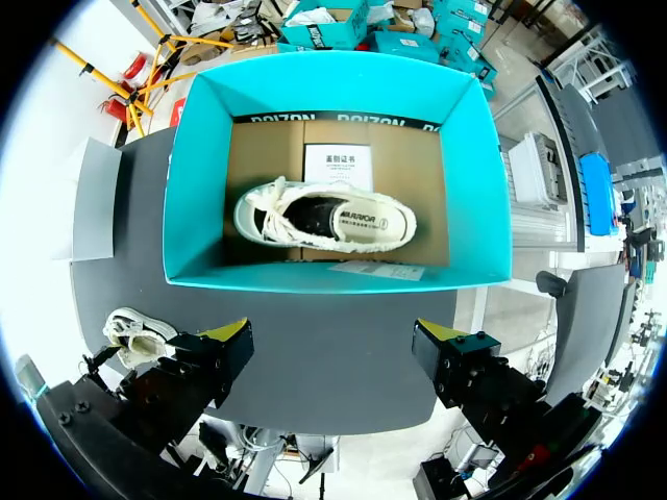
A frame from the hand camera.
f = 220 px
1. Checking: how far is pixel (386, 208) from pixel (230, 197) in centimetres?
25.7
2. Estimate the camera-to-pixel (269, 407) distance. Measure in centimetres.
35.0
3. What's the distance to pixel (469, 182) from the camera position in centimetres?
27.4
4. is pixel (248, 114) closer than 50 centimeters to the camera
Yes
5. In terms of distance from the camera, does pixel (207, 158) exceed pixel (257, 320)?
No
